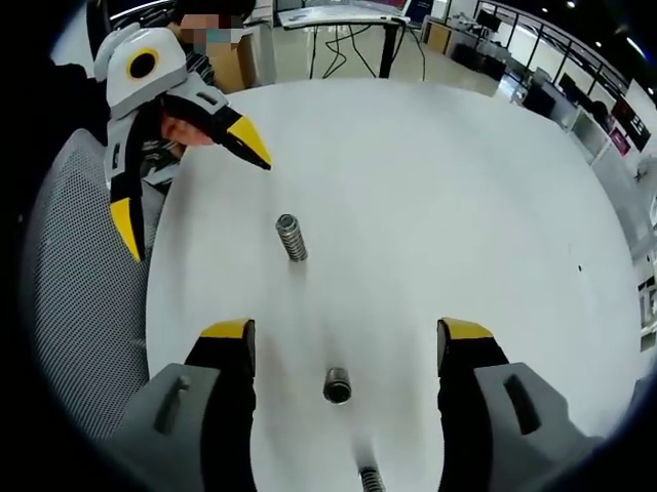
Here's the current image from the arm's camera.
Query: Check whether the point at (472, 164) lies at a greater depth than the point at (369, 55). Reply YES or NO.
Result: NO
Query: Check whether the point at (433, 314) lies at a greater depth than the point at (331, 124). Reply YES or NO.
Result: NO
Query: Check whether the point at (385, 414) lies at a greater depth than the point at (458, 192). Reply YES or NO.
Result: NO
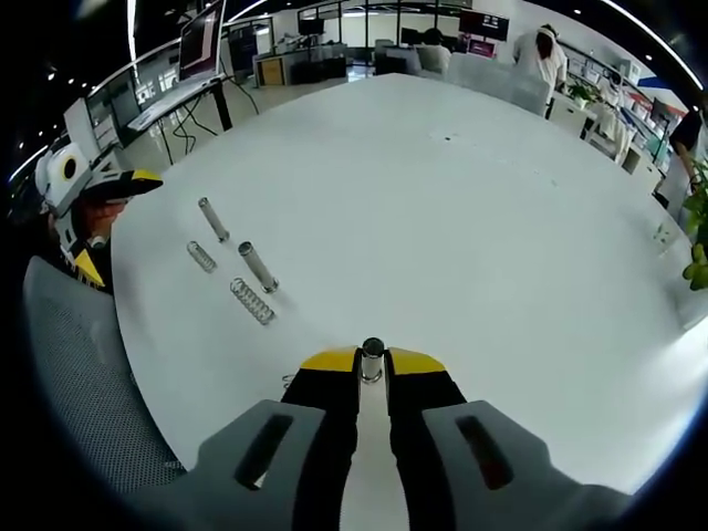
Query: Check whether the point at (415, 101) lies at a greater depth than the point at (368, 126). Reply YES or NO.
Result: YES
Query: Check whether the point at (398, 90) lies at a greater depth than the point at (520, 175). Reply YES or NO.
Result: YES
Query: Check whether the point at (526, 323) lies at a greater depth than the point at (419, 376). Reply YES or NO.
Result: YES
